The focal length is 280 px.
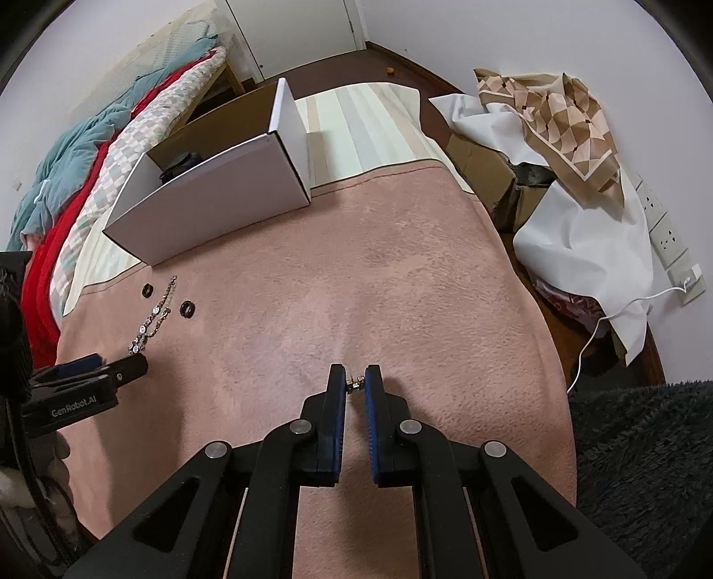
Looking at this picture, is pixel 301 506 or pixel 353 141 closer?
pixel 301 506

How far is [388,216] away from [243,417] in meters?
0.160

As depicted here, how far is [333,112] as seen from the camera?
10.25 inches

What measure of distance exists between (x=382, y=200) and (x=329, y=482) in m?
0.176

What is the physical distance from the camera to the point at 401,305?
0.153 m

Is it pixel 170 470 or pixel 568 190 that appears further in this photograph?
pixel 568 190

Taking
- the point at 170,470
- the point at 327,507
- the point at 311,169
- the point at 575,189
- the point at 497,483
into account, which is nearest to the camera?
the point at 497,483

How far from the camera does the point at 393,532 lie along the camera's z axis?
10.4 cm

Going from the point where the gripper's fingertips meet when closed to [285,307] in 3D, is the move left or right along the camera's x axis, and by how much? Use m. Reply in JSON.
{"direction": "left", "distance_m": 0.044}

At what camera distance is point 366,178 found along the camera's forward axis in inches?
7.85

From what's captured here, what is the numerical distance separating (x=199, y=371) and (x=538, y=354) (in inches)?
8.46

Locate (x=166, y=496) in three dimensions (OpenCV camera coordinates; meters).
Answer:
(-0.048, 0.050, 0.045)

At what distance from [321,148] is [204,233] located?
5.18 inches

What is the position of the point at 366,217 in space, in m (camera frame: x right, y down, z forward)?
(0.008, -0.059, 0.184)

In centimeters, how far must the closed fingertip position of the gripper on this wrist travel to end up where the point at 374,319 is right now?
3.8

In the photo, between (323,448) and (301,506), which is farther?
(301,506)

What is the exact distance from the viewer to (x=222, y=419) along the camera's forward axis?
0.147 metres

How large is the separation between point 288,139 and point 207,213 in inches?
3.25

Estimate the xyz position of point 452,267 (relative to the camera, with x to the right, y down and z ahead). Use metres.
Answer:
(0.058, -0.021, 0.156)

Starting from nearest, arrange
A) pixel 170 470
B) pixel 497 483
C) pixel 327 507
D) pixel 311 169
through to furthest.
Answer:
1. pixel 497 483
2. pixel 327 507
3. pixel 170 470
4. pixel 311 169

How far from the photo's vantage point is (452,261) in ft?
0.515

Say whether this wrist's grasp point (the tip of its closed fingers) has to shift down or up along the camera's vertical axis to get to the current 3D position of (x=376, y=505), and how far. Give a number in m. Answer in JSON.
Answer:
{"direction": "down", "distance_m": 0.067}

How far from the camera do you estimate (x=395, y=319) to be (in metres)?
0.151

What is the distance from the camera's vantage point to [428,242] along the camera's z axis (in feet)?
0.545

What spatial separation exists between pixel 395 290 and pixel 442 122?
1.084 meters

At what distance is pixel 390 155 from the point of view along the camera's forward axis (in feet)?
0.676

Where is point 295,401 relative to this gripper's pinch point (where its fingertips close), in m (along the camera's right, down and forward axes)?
(-0.034, 0.018, 0.014)
